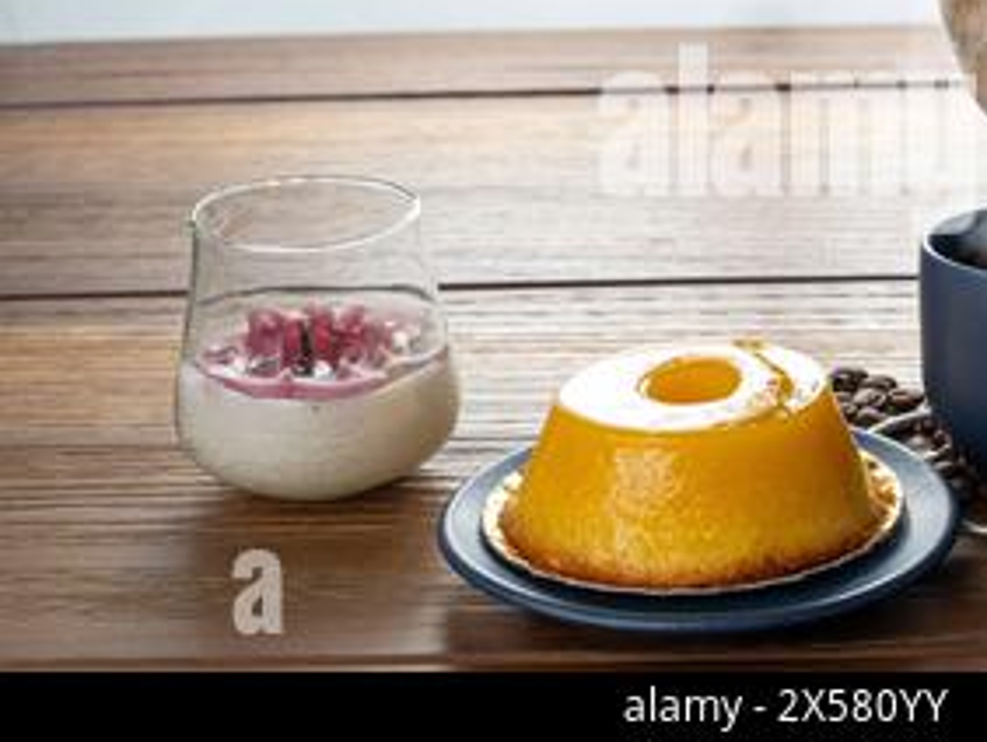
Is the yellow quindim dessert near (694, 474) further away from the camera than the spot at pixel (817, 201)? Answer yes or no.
No.
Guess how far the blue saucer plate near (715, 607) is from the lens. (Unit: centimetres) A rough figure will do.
89 cm.
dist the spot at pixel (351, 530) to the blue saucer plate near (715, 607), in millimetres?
115 mm.
